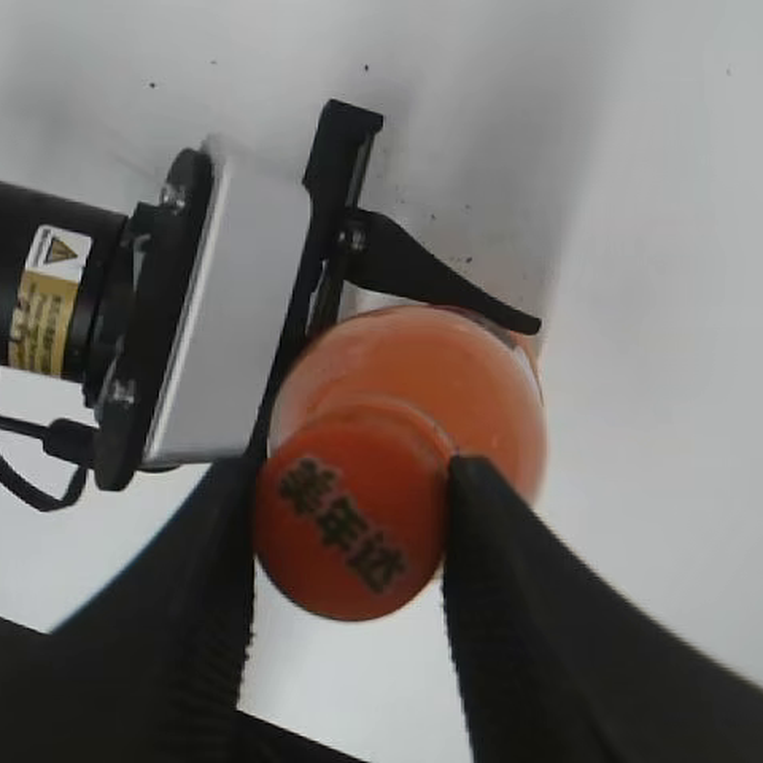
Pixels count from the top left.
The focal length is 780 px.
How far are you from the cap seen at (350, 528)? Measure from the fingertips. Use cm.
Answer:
1.3 centimetres
